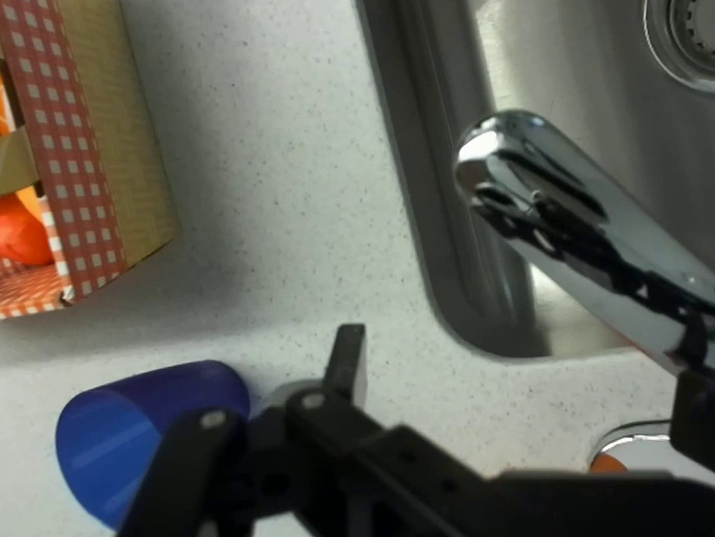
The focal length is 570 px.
**Does the gap between the lens and the sink at (x=685, y=167) exceed 0.18 m? Yes or no?**
yes

**From the camera, how far is the spot at (x=436, y=498)?**
0.082 m

**What's the depth of the nozzle at (x=626, y=258) in this frame?**
0.121 m

